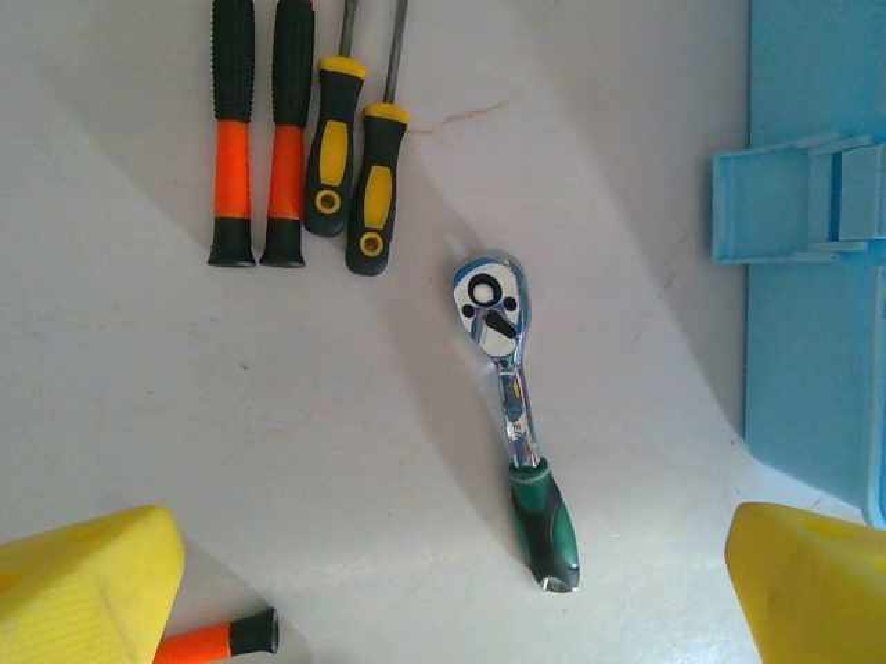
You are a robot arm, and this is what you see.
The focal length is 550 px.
sideways move needed to align with the green-handled ratchet near (515, 401)?
Answer:
Right: 0.026 m
Robot self-check: advance 0.07 m in gripper direction; still short of the green-handled ratchet near (515, 401)?
Answer:
Yep
